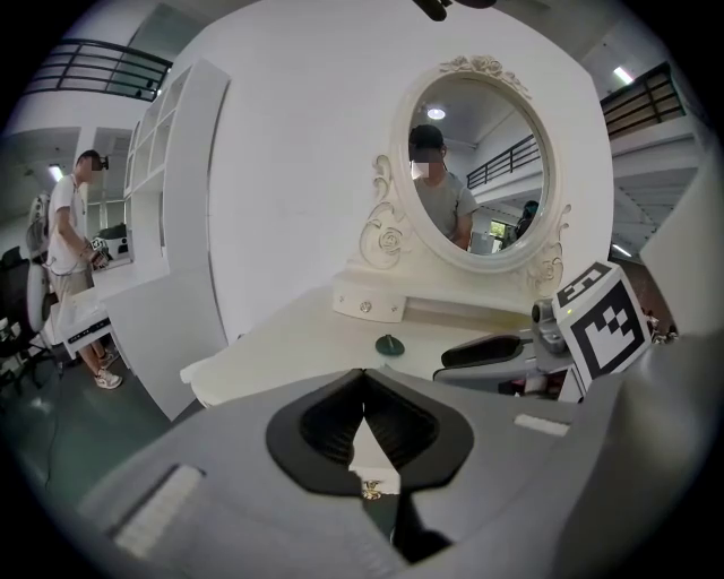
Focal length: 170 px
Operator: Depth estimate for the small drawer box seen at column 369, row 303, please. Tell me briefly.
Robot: Somewhere near 38.3 cm.
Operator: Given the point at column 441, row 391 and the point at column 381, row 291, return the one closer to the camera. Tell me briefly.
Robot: the point at column 441, row 391
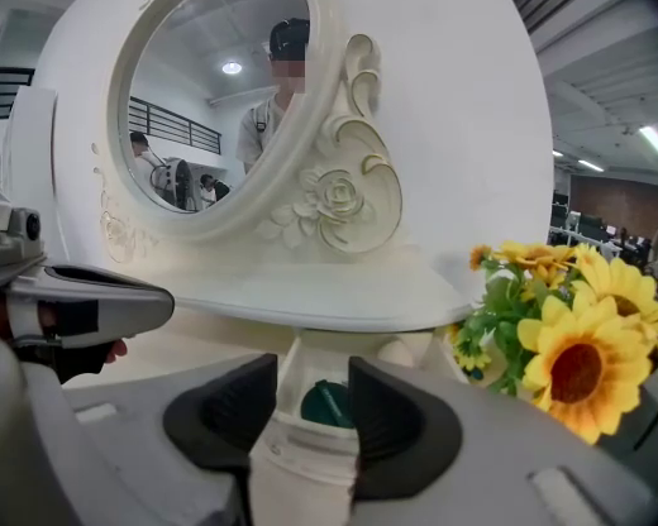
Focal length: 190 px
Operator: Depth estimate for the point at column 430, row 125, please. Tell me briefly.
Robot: Somewhere near 21.3 cm.
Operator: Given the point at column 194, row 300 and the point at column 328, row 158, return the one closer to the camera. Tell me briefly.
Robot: the point at column 194, row 300
